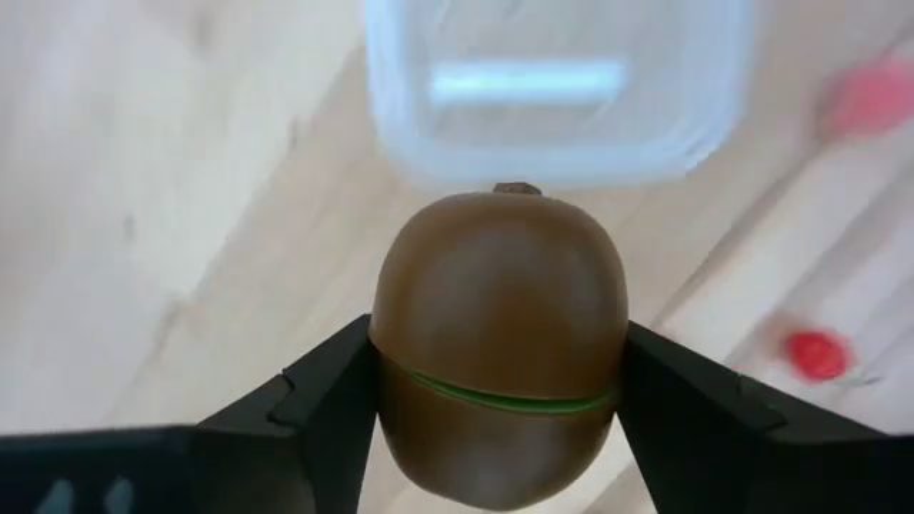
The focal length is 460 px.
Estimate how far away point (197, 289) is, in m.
0.21
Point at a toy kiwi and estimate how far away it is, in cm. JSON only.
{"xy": [500, 316], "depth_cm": 7.9}
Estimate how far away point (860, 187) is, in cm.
22.3
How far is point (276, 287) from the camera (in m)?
0.21
